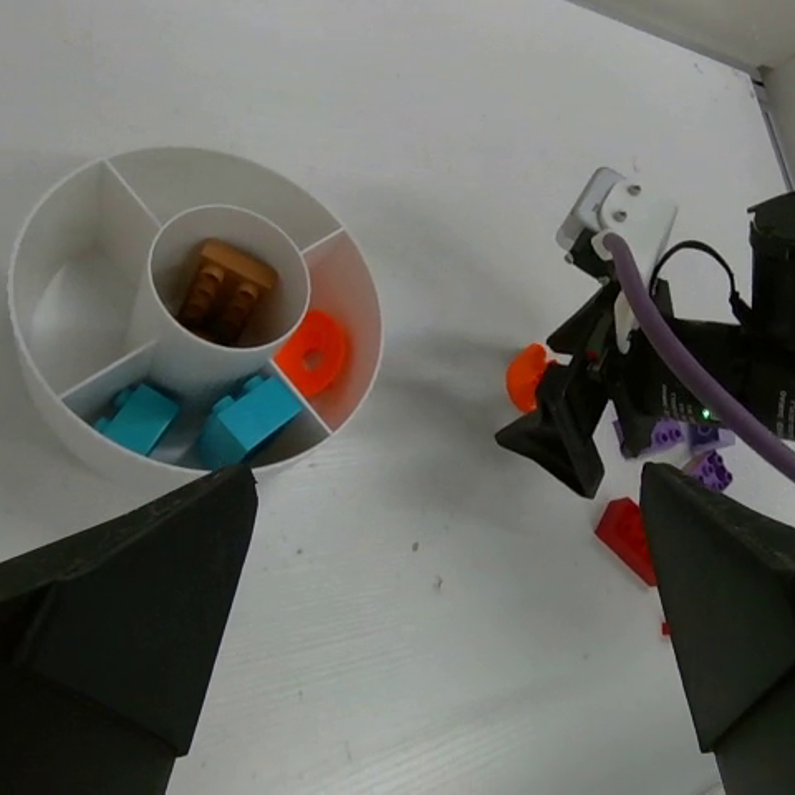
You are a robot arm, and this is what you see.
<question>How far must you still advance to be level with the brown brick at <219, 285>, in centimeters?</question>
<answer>13.9 centimeters</answer>
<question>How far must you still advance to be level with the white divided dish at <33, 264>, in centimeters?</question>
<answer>13.0 centimeters</answer>
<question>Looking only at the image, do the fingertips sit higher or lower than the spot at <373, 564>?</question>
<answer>Higher</answer>
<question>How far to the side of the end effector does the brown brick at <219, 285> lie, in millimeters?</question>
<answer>Left by 103 millimeters</answer>
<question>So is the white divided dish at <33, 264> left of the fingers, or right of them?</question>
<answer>Left</answer>
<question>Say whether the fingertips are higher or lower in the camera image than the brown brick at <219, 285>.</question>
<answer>Lower</answer>
